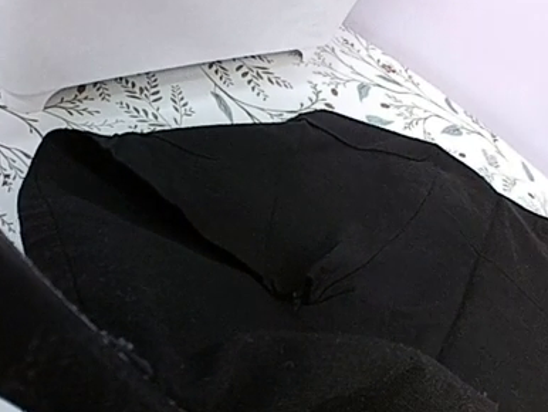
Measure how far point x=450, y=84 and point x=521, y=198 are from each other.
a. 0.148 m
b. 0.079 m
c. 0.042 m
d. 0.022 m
a
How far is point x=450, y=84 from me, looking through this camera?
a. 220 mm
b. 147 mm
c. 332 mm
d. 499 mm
d
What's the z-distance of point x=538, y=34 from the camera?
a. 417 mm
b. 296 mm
a
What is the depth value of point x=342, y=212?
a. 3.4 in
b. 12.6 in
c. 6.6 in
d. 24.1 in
b
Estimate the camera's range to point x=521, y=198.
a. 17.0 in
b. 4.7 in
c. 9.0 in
a
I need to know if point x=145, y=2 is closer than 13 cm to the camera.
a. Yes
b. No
b
